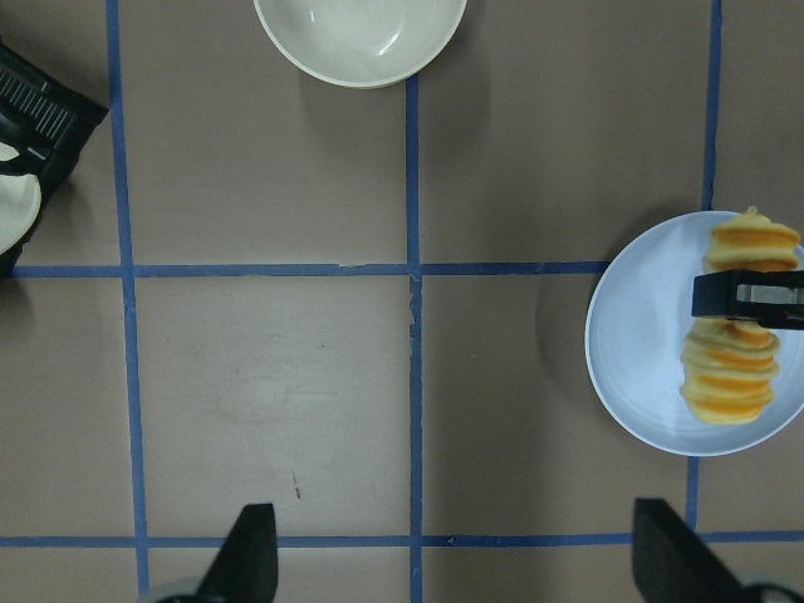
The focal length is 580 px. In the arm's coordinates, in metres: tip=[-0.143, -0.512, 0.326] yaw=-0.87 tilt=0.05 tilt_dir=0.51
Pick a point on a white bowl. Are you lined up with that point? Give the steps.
White bowl: at (347, 43)
Where the gripper would land: (419, 348)
Error right in the picture ≈ -0.052 m
Error up in the picture ≈ 0.245 m
Picture right, in the arm's axes = (cos(yaw), sin(yaw)) = (cos(-0.87), sin(-0.87)) = (0.645, -0.764)
Picture up, in the arm's axes = (-sin(yaw), cos(yaw)) = (0.764, 0.645)
Move = error right * picture right + error up * picture up = -0.052 * (0.645, -0.764) + 0.245 * (0.764, 0.645) = (0.154, 0.198) m
Goal = tip + move = (-0.143, -0.512) + (0.154, 0.198) = (0.011, -0.314) m
Length of the move = sqrt(0.154^2 + 0.198^2) = 0.251 m
Lined up (within 0.02 m)? 0.251 >= 0.02, so no
